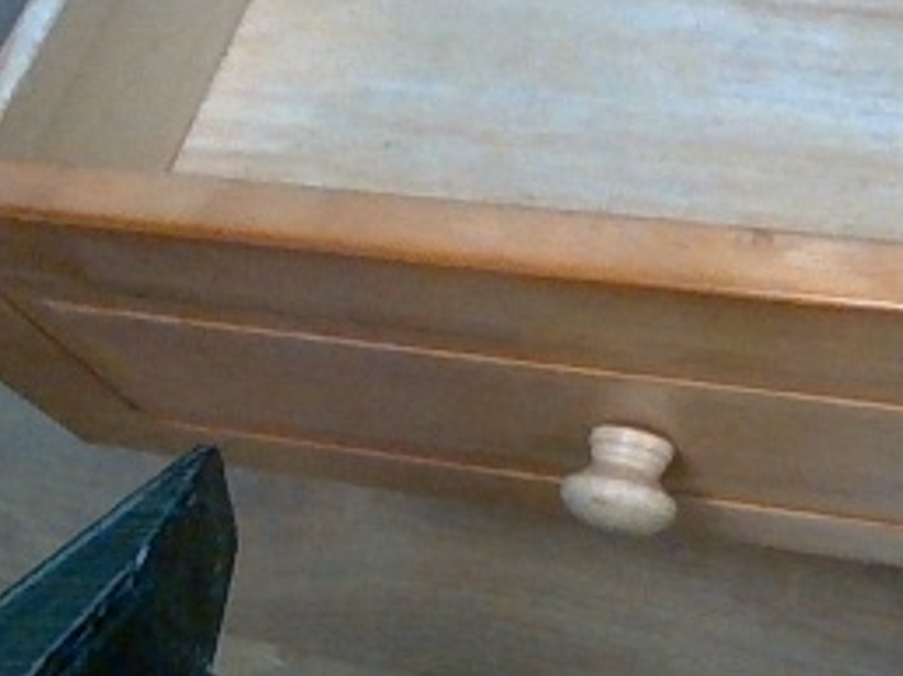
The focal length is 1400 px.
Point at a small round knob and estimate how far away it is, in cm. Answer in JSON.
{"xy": [617, 495], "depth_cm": 29.0}
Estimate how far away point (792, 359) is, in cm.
25.7
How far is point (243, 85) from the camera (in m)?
0.430
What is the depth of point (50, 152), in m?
0.358
